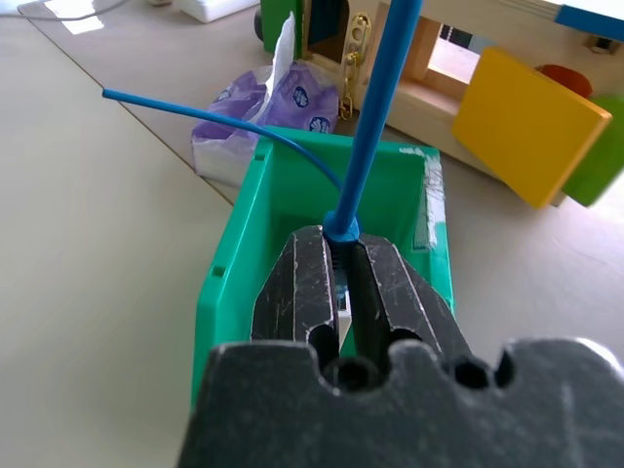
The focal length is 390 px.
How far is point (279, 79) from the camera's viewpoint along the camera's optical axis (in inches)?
12.52

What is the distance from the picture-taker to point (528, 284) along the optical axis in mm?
262

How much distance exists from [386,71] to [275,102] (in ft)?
0.873

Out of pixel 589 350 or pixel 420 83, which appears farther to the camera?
pixel 420 83

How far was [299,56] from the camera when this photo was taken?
0.366 m

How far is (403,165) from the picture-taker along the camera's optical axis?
23.5cm

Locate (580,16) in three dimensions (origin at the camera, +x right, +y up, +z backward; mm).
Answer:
(151, 120, -209)

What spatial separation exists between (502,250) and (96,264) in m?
0.296

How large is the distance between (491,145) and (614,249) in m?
0.119

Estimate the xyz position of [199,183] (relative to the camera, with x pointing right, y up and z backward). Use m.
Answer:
(-0.091, 0.042, -0.325)

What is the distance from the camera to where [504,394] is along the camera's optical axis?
2.11 inches

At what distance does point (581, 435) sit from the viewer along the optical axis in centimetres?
4.8

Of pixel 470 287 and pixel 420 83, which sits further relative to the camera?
pixel 420 83

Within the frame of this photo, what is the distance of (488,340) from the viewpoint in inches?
9.22

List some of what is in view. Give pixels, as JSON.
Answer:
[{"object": "blue cable", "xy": [376, 118]}]

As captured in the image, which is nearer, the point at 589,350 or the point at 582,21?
the point at 589,350

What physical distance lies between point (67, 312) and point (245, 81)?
0.235 m

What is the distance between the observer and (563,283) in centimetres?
26.2
